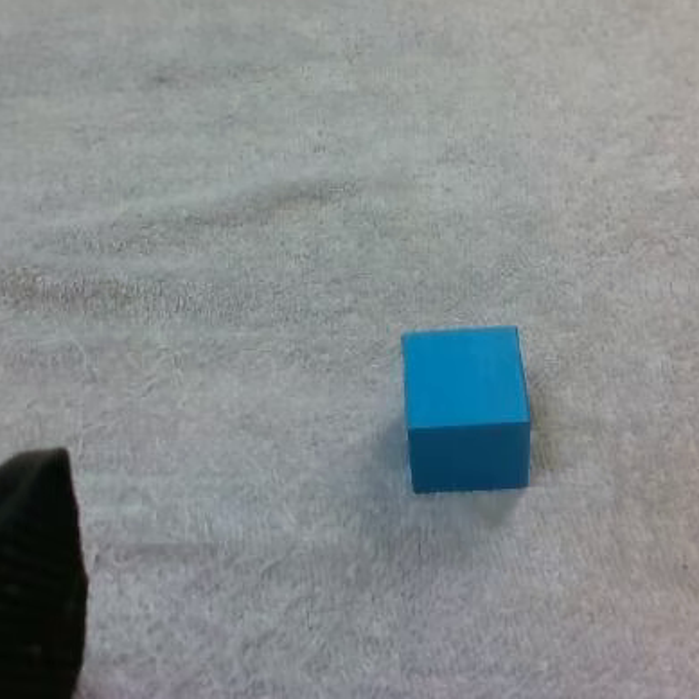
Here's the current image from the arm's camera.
the blue cube grip opening (centimeters): 3.8
